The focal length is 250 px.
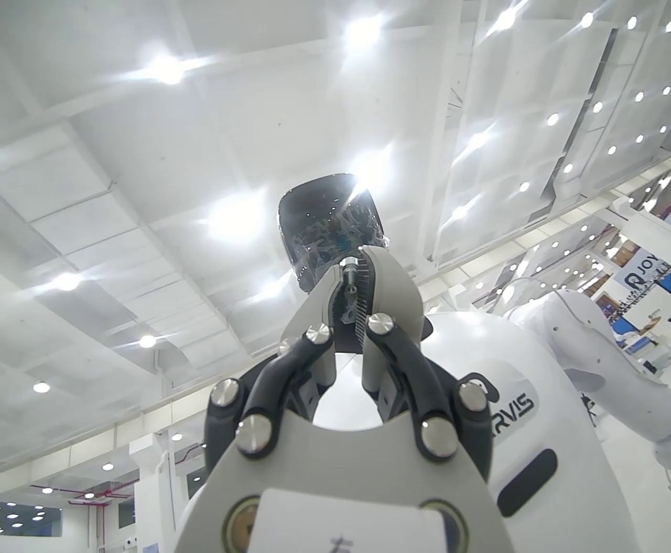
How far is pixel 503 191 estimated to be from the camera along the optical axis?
430.3cm

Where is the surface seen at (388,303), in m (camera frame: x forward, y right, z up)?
(0.104, 0.020, -0.015)

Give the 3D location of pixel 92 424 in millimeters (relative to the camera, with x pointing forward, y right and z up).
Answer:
(3523, -3981, -2521)

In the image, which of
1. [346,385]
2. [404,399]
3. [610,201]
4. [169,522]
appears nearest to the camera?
[404,399]

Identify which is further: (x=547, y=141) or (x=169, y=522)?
(x=547, y=141)

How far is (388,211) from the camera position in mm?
3773

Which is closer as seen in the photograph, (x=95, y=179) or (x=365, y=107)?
(x=95, y=179)

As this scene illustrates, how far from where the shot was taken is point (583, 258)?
18.372 ft

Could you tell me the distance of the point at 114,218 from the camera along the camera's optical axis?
2463mm

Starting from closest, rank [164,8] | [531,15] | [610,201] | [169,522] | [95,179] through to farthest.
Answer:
[164,8] → [95,179] → [531,15] → [169,522] → [610,201]

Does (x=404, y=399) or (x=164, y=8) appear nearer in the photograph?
(x=404, y=399)

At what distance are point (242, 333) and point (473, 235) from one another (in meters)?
4.540

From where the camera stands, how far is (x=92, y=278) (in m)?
2.695

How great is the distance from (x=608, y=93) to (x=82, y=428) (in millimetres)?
9986

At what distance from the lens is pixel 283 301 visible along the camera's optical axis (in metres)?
4.111

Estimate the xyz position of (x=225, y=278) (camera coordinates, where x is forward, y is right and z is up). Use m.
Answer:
(3.506, -1.637, -0.170)

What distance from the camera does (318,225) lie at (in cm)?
36.6

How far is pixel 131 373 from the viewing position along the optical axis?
135.56 inches

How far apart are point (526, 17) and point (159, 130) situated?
4.281 m

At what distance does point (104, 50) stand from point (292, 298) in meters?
3.534

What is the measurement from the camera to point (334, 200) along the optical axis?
1.225 feet

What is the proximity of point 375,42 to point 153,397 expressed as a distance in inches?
220.63

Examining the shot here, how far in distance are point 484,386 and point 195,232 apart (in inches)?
134.17
